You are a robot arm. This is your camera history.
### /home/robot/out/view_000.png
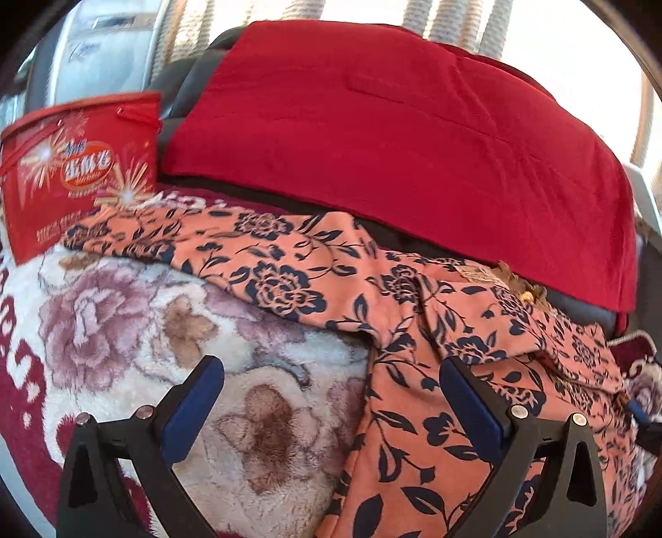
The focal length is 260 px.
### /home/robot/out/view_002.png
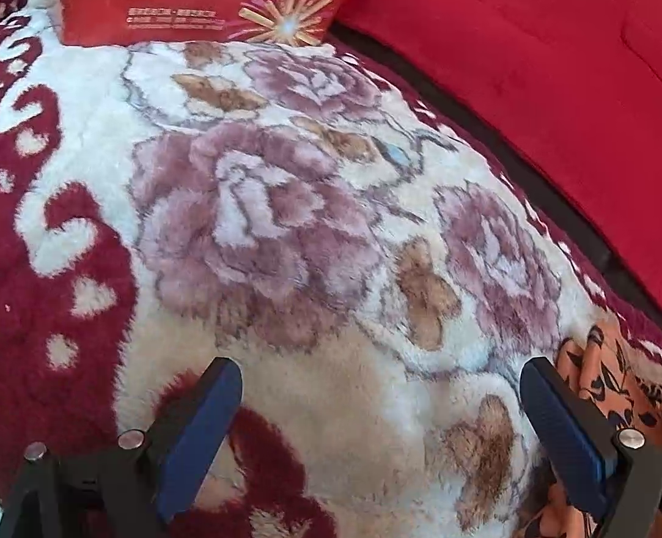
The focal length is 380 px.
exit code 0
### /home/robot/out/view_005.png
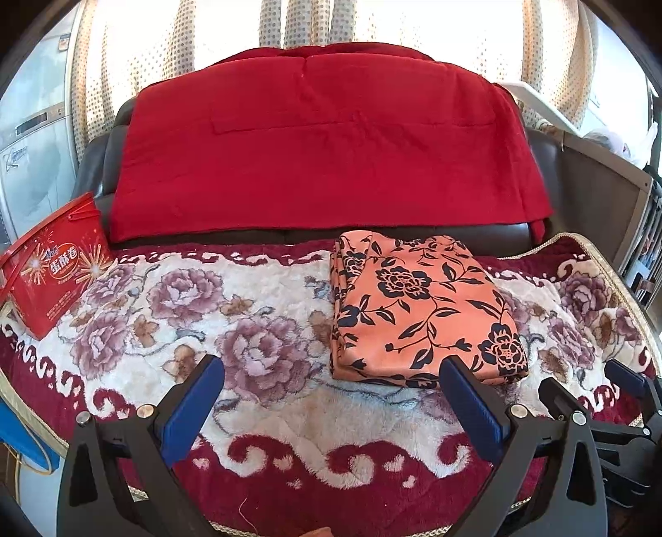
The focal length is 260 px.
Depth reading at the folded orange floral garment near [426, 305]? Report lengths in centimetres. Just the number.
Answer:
28.8
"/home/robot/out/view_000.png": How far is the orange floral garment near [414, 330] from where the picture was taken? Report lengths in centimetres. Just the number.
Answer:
21.1
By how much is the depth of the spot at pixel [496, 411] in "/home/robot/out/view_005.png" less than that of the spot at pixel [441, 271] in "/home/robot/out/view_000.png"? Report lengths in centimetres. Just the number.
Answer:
25.9
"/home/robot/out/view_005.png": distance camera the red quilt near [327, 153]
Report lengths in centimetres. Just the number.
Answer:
48.8
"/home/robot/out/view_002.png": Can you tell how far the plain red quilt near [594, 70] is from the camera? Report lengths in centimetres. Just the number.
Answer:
31.9
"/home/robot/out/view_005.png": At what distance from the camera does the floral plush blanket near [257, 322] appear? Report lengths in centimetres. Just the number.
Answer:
34.3
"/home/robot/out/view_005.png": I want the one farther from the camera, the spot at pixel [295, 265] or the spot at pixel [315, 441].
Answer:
spot at pixel [295, 265]
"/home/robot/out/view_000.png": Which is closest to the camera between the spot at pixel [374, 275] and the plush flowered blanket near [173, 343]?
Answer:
plush flowered blanket near [173, 343]
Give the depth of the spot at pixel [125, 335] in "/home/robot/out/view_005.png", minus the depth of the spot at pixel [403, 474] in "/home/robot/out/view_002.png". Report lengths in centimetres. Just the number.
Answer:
14.3
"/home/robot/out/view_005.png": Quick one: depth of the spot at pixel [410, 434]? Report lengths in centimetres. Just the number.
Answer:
21.5
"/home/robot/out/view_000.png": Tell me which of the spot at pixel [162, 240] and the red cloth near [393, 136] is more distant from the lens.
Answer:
red cloth near [393, 136]
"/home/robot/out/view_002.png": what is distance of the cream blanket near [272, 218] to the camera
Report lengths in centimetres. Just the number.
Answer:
17.3
